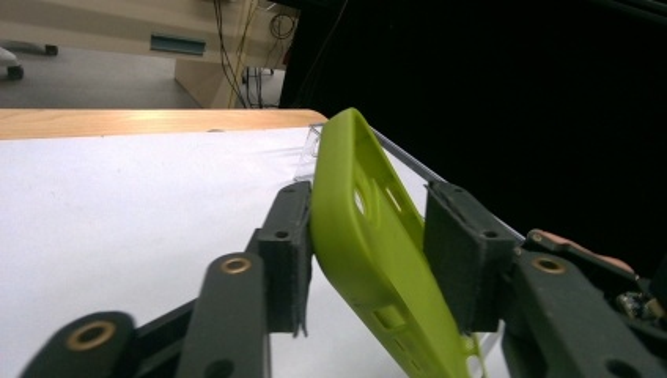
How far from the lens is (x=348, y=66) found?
1.454 meters

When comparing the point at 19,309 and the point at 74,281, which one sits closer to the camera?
the point at 19,309

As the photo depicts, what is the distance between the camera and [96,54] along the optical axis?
190.6 centimetres

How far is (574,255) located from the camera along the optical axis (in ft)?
0.613

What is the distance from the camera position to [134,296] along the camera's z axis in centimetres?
22.6

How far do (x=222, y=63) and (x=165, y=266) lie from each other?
144.8cm

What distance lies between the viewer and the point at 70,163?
304 millimetres

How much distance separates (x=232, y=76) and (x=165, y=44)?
32.0 cm

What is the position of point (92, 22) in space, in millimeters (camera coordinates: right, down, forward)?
(-816, -559, 1139)

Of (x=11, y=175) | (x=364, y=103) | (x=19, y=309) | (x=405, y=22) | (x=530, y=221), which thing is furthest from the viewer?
(x=364, y=103)

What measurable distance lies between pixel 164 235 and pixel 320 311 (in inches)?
5.50

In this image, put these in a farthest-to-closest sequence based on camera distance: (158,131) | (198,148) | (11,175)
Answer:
(158,131)
(198,148)
(11,175)

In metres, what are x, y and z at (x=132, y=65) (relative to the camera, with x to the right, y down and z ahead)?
(-1.158, -0.710, 1.948)

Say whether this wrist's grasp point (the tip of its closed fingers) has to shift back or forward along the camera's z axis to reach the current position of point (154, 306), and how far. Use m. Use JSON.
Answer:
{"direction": "forward", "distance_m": 0.113}

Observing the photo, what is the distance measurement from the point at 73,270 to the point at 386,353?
0.228 meters

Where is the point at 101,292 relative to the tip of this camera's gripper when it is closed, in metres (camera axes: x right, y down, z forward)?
(-0.161, 0.060, 0.107)

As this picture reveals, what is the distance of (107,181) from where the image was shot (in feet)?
0.990

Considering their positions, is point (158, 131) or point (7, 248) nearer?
point (7, 248)

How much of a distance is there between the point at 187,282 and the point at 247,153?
0.678ft

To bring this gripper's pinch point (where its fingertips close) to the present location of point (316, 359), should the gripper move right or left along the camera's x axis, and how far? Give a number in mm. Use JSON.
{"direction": "left", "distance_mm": 22}

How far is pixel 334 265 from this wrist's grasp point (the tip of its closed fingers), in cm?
3.3

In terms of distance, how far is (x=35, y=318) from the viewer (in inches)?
7.70

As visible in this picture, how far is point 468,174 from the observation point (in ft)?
3.796

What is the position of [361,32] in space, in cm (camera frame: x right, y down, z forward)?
(10.8, -63.3, 137.7)

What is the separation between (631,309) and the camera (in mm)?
164

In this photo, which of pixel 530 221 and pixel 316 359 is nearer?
pixel 316 359

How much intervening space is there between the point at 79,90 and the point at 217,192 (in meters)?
1.655
